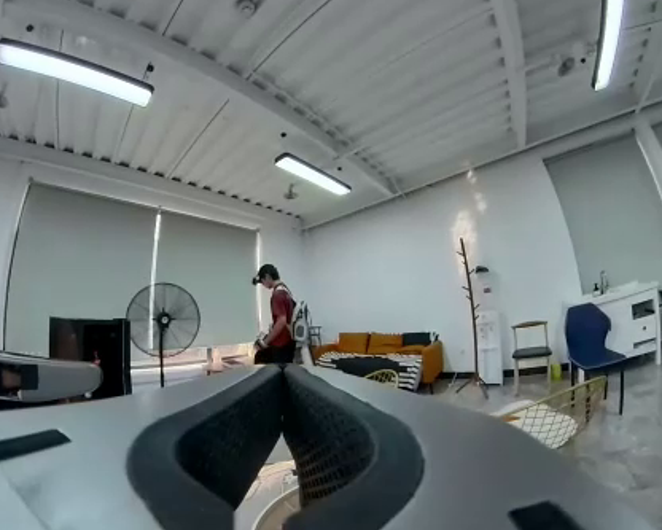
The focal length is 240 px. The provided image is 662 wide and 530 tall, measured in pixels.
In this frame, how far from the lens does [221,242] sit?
11.607 feet

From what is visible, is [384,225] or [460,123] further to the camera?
[384,225]

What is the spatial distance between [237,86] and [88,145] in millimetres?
1993

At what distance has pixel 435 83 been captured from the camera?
1.81 metres

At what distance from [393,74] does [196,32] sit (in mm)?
1570

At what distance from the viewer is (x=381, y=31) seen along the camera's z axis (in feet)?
4.26

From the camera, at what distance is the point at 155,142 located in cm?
196.5

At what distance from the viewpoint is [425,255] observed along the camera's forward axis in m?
3.38

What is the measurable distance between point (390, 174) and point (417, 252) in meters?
1.18

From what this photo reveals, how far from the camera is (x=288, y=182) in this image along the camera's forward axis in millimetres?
3291

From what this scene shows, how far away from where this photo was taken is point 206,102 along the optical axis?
5.453ft

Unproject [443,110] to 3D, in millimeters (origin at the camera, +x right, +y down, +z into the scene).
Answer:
(1208, -1541, 2158)

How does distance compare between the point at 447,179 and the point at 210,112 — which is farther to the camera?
the point at 447,179

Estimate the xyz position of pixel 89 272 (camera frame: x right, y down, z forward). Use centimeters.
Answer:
(-282.7, 14.8, 200.3)

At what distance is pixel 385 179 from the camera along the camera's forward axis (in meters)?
3.41

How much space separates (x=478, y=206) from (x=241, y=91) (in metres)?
3.06

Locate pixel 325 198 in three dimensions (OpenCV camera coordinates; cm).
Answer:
(-7.5, -110.5, 390.8)

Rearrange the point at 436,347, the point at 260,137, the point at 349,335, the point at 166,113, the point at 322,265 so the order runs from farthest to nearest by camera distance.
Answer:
the point at 322,265 → the point at 349,335 → the point at 436,347 → the point at 260,137 → the point at 166,113

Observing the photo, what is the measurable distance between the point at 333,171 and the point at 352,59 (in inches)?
64.12

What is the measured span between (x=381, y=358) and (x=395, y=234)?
180.5 centimetres

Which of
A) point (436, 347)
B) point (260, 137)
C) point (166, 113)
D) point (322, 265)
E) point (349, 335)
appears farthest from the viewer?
point (322, 265)

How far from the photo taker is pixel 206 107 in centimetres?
171.2

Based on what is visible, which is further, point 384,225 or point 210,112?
point 384,225
